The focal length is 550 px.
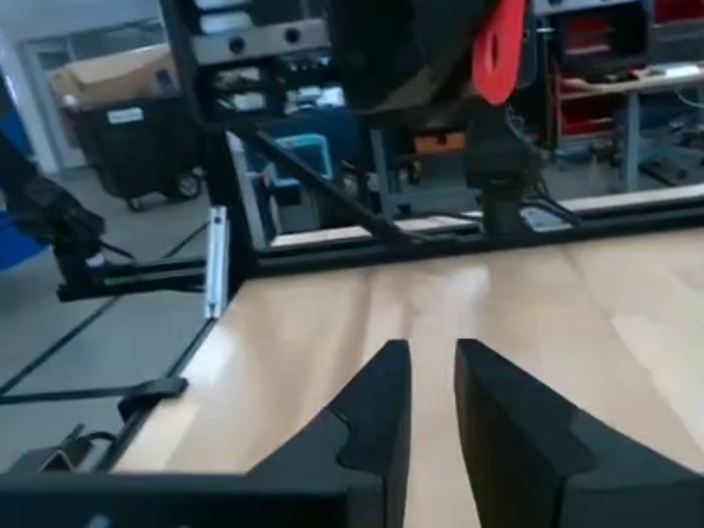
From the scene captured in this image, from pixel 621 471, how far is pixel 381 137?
2749 millimetres

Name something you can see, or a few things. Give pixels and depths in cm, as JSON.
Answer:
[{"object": "red cup", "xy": [506, 31], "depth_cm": 14.0}]

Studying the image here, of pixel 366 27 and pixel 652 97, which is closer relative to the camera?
pixel 366 27

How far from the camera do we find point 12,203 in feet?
2.303

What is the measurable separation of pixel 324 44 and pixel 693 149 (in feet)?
12.960

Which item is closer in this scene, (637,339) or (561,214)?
(637,339)

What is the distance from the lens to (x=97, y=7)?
4.544 m

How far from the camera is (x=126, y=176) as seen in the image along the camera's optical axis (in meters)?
4.388

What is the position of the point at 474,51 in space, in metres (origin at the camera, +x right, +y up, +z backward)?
(0.036, 0.062, -0.158)

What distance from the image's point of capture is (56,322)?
127.45 inches

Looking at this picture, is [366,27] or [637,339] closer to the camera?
[366,27]

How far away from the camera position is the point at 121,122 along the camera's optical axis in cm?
427.6

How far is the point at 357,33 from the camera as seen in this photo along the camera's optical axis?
0.606 feet

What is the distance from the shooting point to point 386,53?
0.187m

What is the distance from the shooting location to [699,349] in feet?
1.402

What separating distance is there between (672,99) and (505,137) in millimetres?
3238

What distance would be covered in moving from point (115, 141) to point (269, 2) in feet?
14.917

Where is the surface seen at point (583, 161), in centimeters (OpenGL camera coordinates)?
(166.9, 73.7, -387.2)
